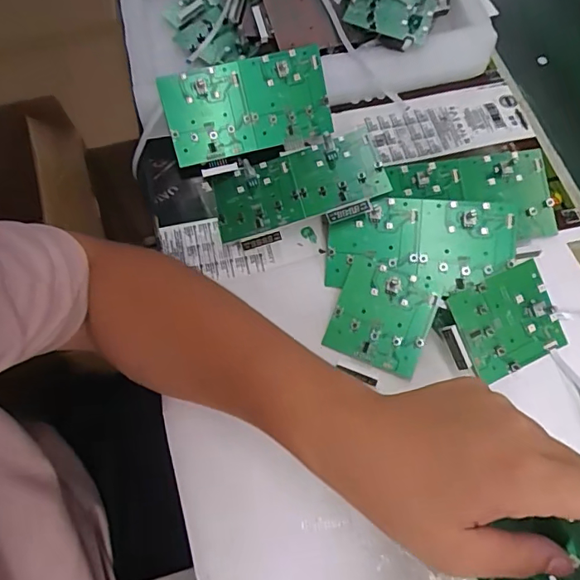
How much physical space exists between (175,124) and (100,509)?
14.38 inches

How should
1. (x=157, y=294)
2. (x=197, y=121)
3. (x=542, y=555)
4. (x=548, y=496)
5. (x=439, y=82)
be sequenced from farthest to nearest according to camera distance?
(x=439, y=82) → (x=197, y=121) → (x=157, y=294) → (x=542, y=555) → (x=548, y=496)

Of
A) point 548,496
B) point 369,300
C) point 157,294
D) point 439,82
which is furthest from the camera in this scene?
point 439,82

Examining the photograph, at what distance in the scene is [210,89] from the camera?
1.481 feet

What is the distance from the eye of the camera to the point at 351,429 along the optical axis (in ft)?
0.867

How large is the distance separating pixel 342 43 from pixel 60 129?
36.2 cm

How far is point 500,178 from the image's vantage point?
42.8 cm

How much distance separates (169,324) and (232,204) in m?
0.168

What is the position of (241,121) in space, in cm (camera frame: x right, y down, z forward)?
(-4.5, -15.7, 45.3)

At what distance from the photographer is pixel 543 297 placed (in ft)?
1.257

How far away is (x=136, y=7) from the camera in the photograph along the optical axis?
51.5 centimetres

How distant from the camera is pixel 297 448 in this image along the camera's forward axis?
0.905ft

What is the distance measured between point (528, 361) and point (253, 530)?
0.796ft

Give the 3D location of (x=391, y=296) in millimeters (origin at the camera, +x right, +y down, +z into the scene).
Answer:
(81, 5, 391)

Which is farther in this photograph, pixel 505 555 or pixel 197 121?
pixel 197 121

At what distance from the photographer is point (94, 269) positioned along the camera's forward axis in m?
0.335

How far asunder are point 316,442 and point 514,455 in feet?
0.327

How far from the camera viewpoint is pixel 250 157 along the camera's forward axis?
0.454 metres

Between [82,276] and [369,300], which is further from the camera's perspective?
[369,300]

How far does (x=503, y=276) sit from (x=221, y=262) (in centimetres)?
23.1

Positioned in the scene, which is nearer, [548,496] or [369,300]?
[548,496]

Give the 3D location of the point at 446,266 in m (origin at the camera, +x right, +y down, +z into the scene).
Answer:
(0.128, -0.019, 0.399)

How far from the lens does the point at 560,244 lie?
1.397 ft
